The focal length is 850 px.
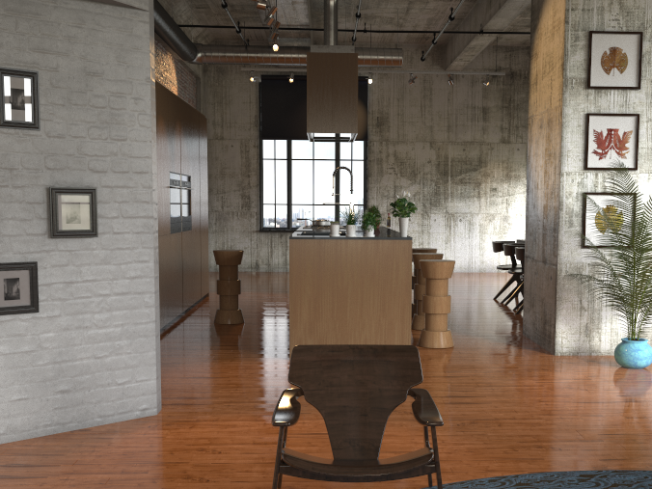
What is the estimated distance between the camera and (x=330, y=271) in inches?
342

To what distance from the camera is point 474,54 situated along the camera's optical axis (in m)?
17.6

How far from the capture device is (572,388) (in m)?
7.32

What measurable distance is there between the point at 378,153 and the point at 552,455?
15042 millimetres

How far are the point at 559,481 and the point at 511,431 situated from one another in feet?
3.65

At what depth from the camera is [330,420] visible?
4601 millimetres

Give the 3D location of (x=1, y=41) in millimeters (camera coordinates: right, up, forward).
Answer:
(-2052, 1278, 5645)

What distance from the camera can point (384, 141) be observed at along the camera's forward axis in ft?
65.5

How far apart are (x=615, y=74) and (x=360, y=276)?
3.36 meters

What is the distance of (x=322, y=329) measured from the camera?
8.71 meters

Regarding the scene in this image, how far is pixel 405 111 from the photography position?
1993 cm

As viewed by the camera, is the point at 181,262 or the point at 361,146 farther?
the point at 361,146

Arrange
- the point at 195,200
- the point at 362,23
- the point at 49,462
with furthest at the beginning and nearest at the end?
1. the point at 362,23
2. the point at 195,200
3. the point at 49,462

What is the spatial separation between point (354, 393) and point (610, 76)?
219 inches

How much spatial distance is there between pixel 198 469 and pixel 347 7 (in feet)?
41.6

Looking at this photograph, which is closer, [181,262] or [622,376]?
[622,376]

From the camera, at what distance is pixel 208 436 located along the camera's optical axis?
5.85m

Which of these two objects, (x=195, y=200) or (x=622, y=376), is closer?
(x=622, y=376)

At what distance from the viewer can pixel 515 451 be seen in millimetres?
5414

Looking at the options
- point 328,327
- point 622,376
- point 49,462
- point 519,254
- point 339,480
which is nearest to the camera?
point 339,480

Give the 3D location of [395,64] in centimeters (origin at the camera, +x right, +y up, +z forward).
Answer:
(133, 340, 1635)

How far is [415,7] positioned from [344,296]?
9.15 metres

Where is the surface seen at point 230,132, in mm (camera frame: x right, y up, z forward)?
(-2163, 2552, 19956)
